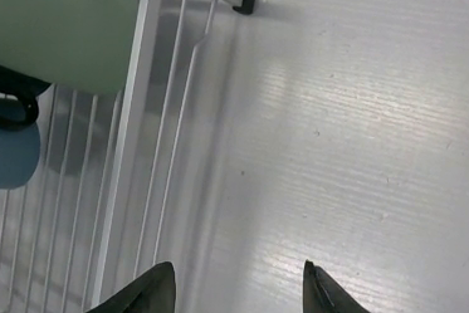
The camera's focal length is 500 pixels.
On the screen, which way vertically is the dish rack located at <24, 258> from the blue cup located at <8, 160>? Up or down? Down.
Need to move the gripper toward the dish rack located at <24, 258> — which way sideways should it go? Left.
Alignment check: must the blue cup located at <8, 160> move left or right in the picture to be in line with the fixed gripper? Right.
